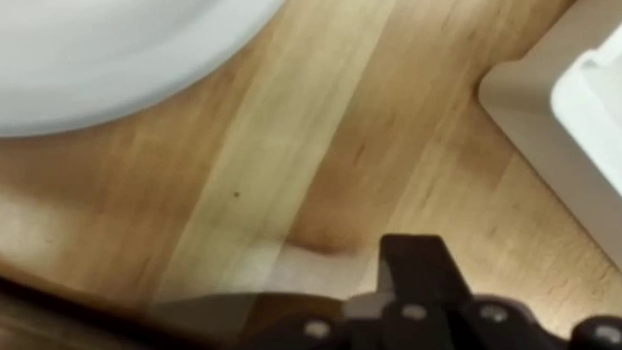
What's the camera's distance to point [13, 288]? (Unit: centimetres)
17.4 centimetres

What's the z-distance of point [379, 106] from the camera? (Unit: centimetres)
18.8 centimetres

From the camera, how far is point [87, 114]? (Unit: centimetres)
14.4 centimetres

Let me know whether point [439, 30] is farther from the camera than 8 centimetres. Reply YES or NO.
YES

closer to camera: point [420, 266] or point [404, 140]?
point [420, 266]

